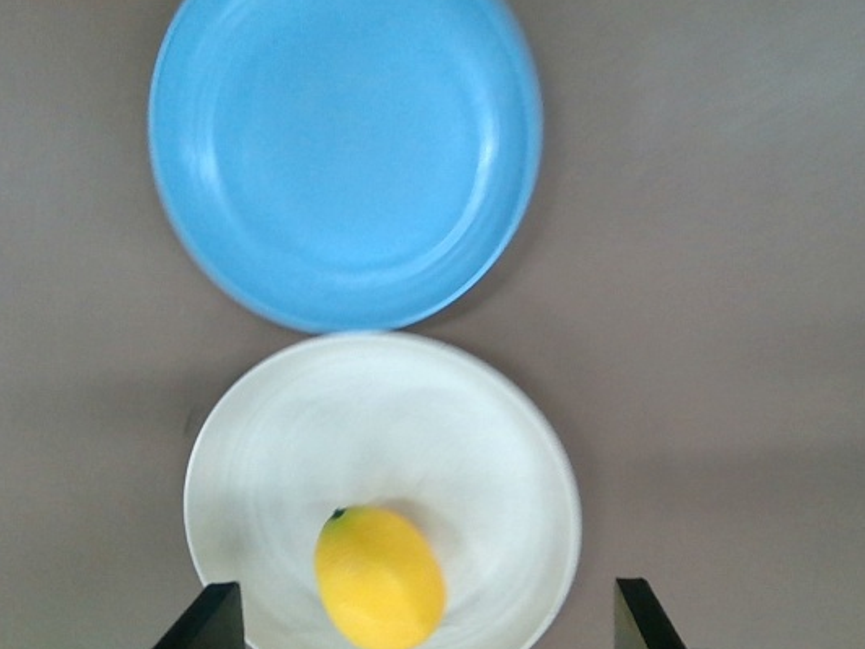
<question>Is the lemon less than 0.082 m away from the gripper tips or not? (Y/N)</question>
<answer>N</answer>
